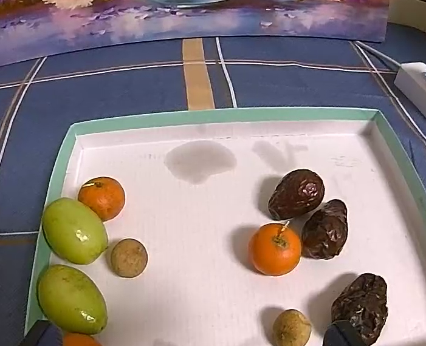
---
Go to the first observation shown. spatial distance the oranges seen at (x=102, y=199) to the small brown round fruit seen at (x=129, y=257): 5 cm.
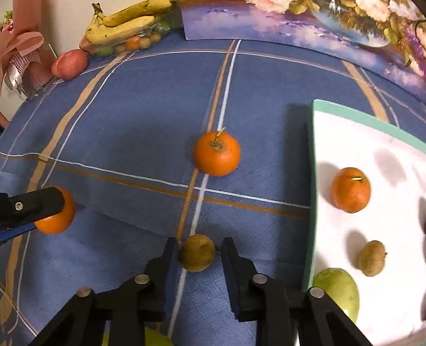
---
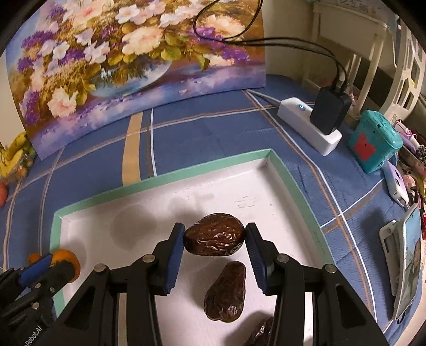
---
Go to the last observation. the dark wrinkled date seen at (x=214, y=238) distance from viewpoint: 10 cm.
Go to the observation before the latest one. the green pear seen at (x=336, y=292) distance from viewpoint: 7 cm.
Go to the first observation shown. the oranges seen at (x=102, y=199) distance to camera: 26 cm.
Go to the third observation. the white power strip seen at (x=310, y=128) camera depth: 22 cm.
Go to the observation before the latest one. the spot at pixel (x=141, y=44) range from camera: 29 cm.
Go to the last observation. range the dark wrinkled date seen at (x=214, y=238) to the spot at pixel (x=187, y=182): 9 cm.
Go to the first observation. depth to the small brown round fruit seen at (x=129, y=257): 23 cm.
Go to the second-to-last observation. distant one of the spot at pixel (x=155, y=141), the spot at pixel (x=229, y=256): The spot at pixel (x=155, y=141).
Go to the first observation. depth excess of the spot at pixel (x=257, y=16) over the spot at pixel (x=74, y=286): 26 cm.
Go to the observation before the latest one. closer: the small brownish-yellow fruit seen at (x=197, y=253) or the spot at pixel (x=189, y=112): The small brownish-yellow fruit seen at (x=197, y=253).
